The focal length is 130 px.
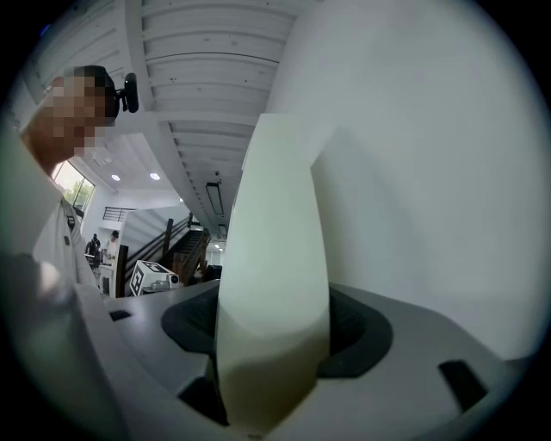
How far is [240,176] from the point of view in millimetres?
2358

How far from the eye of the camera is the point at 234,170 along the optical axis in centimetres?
219.0

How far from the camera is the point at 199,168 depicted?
2056mm

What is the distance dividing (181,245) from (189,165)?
3.62m

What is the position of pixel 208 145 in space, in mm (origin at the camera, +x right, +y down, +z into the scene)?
(-980, -1087, 1642)

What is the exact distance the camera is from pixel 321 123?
0.709 ft

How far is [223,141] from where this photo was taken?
63.50 inches

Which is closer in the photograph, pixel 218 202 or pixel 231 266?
pixel 231 266

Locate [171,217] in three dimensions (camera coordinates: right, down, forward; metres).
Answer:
(-4.584, -0.108, 4.870)

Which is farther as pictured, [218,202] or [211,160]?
[218,202]

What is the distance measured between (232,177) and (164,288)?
245.4cm

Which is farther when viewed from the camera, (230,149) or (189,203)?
(189,203)

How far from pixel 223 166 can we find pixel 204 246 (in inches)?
138.91

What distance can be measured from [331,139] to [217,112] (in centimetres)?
140.9

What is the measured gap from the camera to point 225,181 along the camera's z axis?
245.9 centimetres

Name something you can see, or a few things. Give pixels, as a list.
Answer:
- panel [276, 257]

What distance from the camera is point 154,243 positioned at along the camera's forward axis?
10.968 ft

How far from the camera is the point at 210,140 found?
61.46 inches
